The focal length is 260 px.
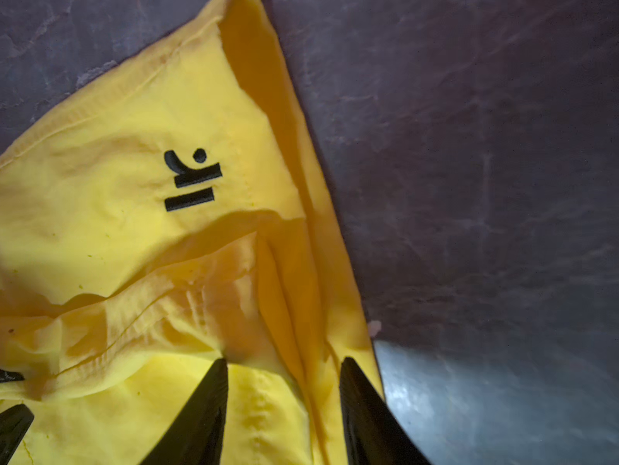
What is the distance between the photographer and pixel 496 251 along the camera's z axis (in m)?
0.096

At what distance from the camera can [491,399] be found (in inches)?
4.08

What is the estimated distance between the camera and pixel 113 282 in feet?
0.462

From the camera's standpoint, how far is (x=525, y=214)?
93 mm

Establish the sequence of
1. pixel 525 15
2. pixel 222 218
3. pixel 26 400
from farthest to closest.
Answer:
pixel 26 400, pixel 222 218, pixel 525 15

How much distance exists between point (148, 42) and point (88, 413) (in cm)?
19.9

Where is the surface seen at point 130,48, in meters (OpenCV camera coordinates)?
(-0.092, -0.089, 0.122)

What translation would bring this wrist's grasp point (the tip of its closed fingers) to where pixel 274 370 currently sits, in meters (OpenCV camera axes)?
(-0.001, -0.001, 0.002)

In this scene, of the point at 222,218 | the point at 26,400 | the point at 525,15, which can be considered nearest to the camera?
the point at 525,15

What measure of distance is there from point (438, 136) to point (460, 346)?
71 millimetres

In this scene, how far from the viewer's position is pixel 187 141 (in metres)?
0.112

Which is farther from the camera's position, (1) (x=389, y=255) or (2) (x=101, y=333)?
(2) (x=101, y=333)

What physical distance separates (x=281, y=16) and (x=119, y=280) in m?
0.150

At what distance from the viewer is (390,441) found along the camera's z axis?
0.064 meters

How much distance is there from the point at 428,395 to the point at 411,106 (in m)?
0.102

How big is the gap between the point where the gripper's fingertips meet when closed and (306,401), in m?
0.020

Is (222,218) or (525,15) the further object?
(222,218)

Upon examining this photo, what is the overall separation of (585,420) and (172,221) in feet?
0.559

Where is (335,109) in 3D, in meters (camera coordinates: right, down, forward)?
(0.009, -0.045, 0.102)

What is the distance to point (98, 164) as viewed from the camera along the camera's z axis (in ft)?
0.399

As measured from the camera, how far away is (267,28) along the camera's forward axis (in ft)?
0.331

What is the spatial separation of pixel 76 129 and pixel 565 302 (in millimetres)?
217

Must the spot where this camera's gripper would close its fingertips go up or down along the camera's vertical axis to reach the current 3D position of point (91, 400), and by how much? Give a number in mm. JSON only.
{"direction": "down", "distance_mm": 44}

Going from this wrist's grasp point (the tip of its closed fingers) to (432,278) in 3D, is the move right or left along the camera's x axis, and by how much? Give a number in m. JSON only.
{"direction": "right", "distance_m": 0.057}

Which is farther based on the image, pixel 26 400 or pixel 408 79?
pixel 26 400

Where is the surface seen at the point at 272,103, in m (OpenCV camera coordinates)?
(-0.016, -0.048, 0.102)

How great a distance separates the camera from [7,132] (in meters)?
0.158
